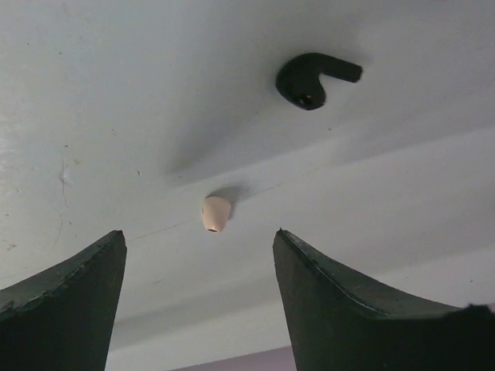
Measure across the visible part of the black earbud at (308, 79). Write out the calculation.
Physical size: about 2.3 cm
Endpoints: (284, 97), (339, 59)
Size in pixels = sqrt((339 - 284)^2 + (97 - 59)^2) = 67 px
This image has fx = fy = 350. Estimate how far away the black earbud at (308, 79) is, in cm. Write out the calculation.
Depth = focal length * physical size / size in pixels = 350 * 2.3 / 67 = 12.0 cm
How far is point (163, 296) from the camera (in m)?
0.290
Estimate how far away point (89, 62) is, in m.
0.107
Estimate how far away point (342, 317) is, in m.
0.075
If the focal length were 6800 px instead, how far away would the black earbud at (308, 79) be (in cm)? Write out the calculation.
Depth = focal length * physical size / size in pixels = 6800 * 2.3 / 67 = 233.4 cm
